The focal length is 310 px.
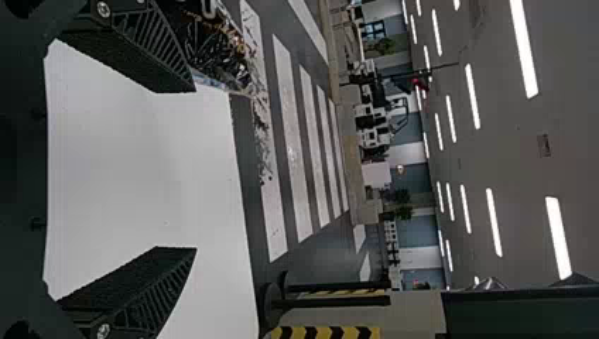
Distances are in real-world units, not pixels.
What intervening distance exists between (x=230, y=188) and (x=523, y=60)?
4185 mm

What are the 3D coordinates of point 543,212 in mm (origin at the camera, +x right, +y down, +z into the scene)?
(2873, 535, 3657)

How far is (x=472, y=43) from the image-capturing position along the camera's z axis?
17.814ft

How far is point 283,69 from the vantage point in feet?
11.126

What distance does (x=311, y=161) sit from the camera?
13.154 ft

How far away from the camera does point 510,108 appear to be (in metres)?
4.205

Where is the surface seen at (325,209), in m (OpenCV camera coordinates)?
(0.303, 0.592, 4.377)

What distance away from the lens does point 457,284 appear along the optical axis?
10659 millimetres

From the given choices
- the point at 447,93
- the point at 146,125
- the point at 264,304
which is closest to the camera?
the point at 146,125

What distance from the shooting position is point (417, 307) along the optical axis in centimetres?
238.8

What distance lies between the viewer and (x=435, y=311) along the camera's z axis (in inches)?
89.53

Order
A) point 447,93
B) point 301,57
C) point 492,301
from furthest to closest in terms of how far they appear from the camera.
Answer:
point 447,93, point 301,57, point 492,301

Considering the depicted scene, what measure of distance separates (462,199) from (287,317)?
23.642ft

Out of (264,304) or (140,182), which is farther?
(264,304)

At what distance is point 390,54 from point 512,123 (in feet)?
33.942

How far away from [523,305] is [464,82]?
6075 mm

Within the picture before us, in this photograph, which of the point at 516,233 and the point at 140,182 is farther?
the point at 516,233

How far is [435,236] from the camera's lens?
1338.8cm

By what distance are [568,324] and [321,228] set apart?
2.978 metres

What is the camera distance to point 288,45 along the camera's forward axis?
3.750 meters

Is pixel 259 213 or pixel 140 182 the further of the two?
pixel 259 213

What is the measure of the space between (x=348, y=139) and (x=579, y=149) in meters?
4.675

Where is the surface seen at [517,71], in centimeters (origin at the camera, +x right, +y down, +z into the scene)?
(269.1, -122.4, 383.5)
